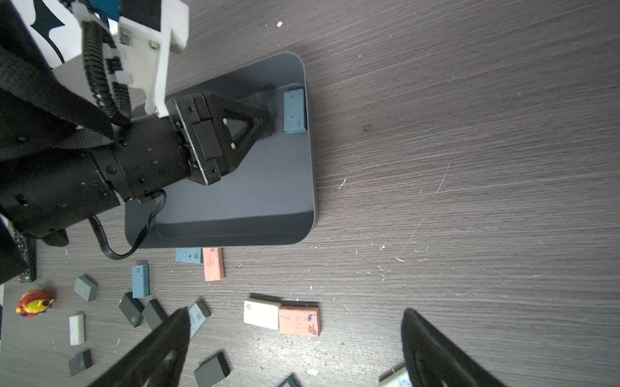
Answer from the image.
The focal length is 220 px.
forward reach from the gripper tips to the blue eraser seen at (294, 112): 20.0cm
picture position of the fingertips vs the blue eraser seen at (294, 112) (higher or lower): lower
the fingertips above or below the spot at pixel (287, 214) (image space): below
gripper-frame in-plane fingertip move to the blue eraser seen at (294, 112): 1.0cm to the left / 5.5cm up
